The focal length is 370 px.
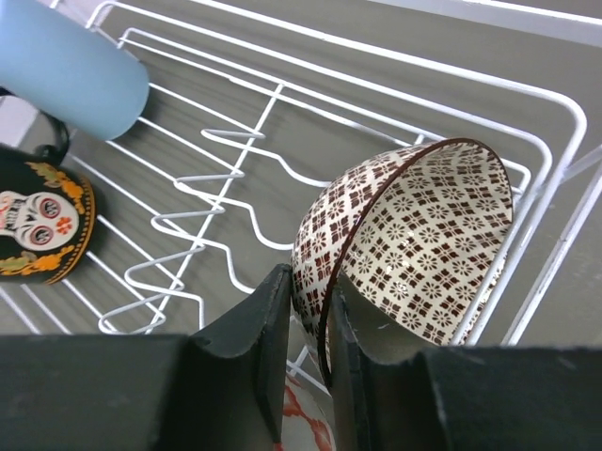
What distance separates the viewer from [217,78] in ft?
1.01

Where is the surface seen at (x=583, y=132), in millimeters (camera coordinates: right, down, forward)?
(157, -53, 206)

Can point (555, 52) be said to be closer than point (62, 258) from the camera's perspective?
Yes

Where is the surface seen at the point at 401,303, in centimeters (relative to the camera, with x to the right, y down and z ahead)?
(4.8, 3.9, 18.5)

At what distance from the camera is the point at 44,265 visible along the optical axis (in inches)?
11.05

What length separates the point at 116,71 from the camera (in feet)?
0.92

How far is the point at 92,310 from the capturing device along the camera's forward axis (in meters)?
0.30

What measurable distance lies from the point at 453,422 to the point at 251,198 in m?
0.25

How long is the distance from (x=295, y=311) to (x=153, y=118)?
0.26 m

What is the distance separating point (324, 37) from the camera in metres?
0.28

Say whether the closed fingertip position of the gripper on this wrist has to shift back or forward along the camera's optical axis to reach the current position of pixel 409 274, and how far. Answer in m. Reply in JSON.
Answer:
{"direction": "forward", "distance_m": 0.037}

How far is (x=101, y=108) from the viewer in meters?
0.29

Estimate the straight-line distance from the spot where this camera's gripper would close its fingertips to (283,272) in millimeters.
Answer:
19

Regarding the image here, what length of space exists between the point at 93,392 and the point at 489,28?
28.6cm

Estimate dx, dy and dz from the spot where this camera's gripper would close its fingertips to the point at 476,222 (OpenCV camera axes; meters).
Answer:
(0.081, -0.021, 0.026)

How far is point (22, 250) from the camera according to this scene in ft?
0.85

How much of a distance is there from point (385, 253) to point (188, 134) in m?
0.20

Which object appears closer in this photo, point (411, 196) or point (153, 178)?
point (411, 196)

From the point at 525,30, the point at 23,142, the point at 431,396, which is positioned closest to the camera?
the point at 431,396

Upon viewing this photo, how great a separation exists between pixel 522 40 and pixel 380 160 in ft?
0.58

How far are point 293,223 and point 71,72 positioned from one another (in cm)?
19.0

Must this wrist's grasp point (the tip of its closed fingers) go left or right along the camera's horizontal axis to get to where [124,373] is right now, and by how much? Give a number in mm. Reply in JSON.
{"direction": "left", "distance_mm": 17}

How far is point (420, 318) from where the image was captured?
0.18m

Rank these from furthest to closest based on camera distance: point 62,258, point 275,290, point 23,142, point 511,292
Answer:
point 23,142
point 62,258
point 511,292
point 275,290

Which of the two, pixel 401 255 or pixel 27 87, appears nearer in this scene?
pixel 401 255

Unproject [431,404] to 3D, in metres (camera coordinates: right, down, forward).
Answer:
(0.011, 0.015, 0.030)

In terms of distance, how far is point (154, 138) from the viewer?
0.32m
